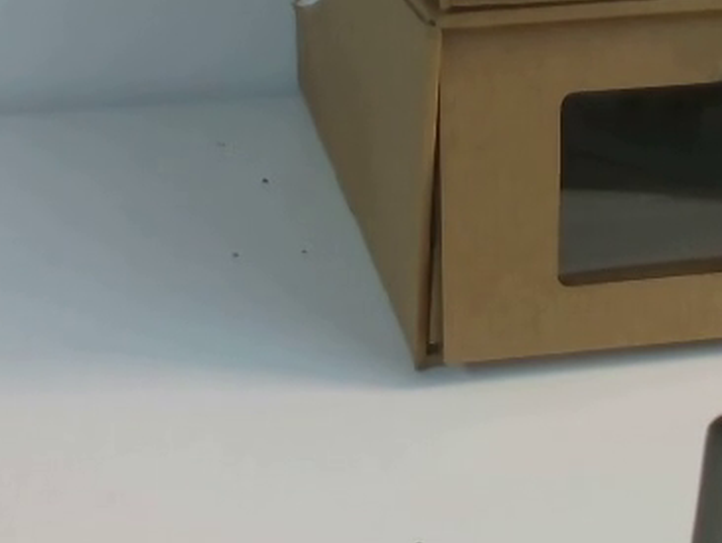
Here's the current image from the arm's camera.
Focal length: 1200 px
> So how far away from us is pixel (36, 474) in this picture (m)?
Seen from the camera, pixel (36, 474) lies at a depth of 0.442 metres.
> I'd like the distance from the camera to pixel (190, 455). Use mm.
The depth of pixel (190, 455) is 450 millimetres.
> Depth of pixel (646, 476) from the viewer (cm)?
From the viewpoint of this photo, pixel (646, 476) is 43.3 centimetres away.
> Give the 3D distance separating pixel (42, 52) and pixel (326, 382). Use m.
The 3D distance between pixel (42, 52) and pixel (326, 382) comes to 0.367 metres.
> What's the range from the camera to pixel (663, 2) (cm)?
The depth of pixel (663, 2) is 41.6 centimetres.
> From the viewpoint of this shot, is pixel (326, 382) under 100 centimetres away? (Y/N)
Y
